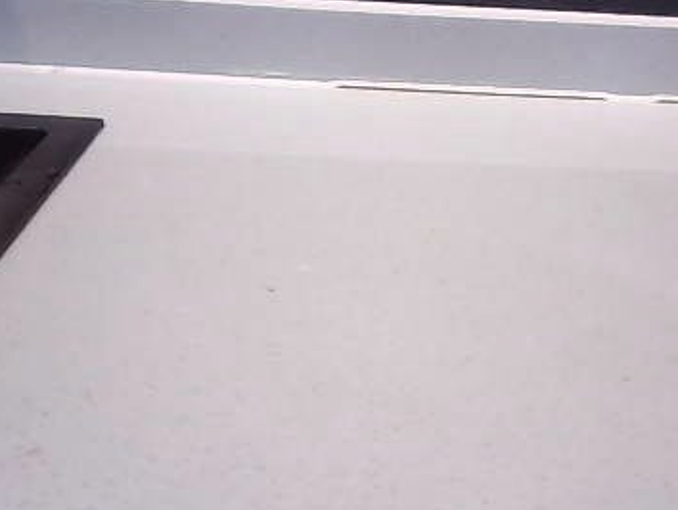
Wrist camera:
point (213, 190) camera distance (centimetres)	45.1
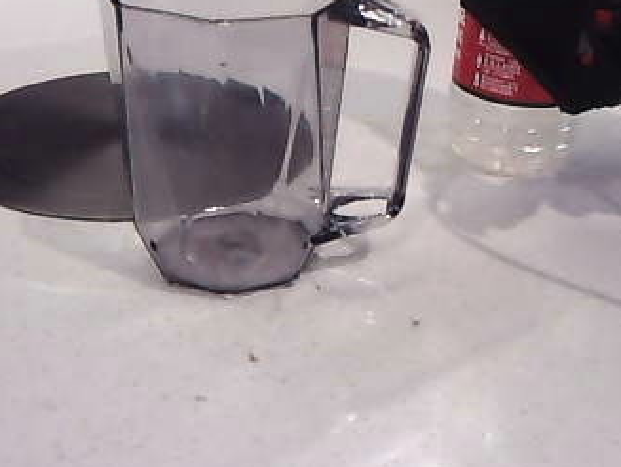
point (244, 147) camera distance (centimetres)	28.4
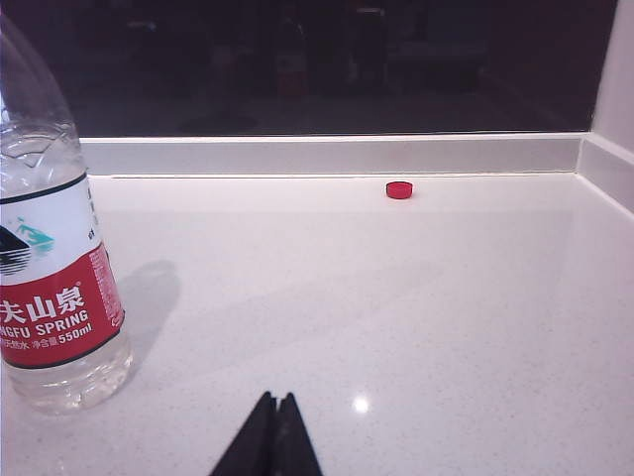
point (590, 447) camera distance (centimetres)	22.6
